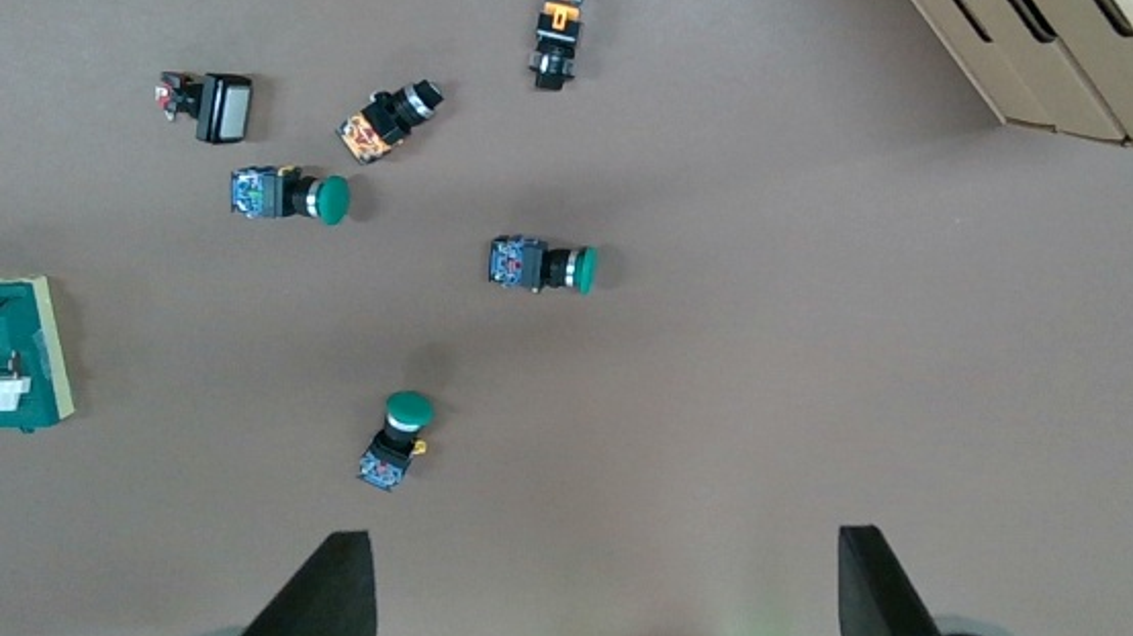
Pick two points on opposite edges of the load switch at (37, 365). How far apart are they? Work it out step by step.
Physical span ≈ 12.2 cm
Opposite edges: (37, 277), (37, 428)
Span in pixels = 428 − 277 = 151 px
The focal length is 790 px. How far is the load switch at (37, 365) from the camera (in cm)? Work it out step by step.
Distance = focal length × physical span ÷ span in pixels = 790 × 12.2 ÷ 151 = 63.8 cm
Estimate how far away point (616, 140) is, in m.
0.611
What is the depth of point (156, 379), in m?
0.654
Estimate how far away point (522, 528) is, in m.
0.691
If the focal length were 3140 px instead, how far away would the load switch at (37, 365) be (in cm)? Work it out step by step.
Distance = focal length × physical span ÷ span in pixels = 3140 × 12.2 ÷ 151 = 253.7 cm
